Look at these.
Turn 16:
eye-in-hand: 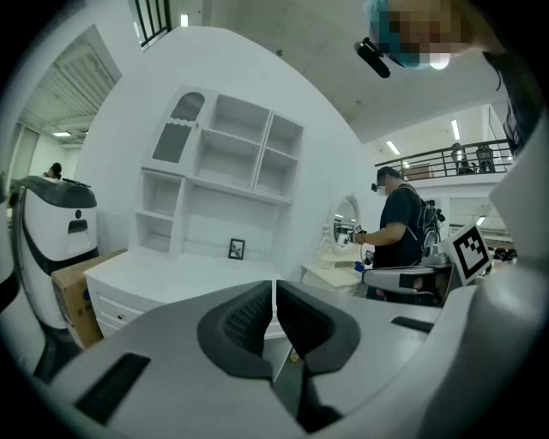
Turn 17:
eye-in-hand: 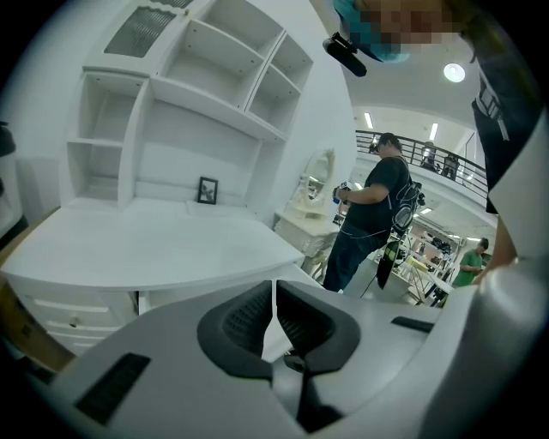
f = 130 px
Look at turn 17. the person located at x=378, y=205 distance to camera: 729 mm
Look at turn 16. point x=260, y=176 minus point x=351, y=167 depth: -483 mm
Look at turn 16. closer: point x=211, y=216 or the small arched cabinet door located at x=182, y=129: The small arched cabinet door located at x=182, y=129
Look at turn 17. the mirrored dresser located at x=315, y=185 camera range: 1685 mm
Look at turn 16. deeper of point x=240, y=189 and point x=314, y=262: Point x=314, y=262
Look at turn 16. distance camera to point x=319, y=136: 1338 mm
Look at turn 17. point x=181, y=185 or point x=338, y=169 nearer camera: Point x=181, y=185
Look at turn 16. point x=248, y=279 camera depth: 726 mm
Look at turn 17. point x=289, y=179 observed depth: 1233 mm
